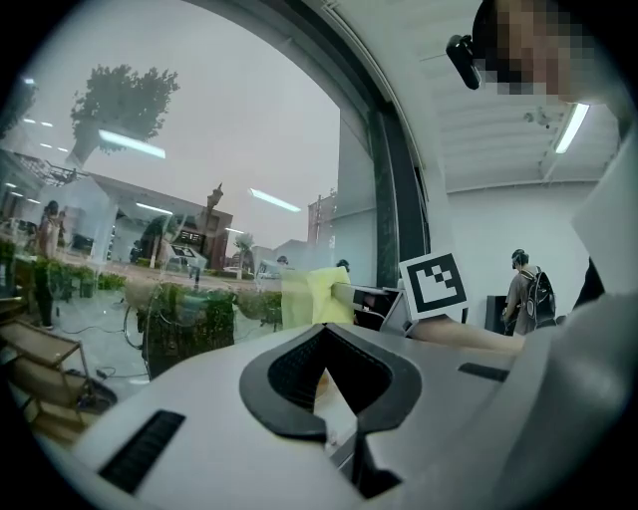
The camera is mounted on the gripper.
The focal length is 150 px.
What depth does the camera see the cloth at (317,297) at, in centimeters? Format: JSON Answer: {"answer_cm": 23.5}
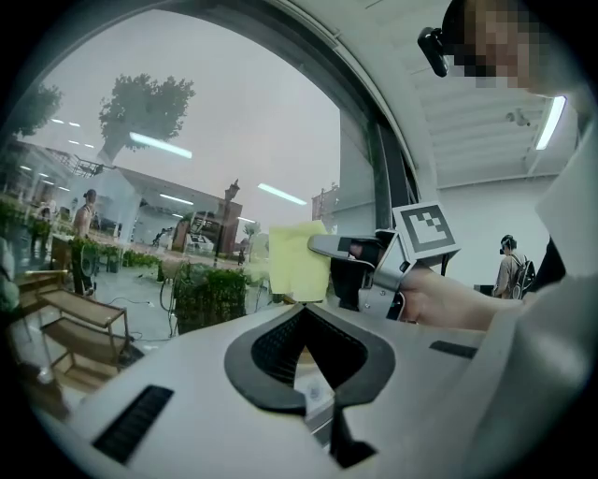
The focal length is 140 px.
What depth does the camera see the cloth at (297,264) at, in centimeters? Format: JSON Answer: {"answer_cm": 21.3}
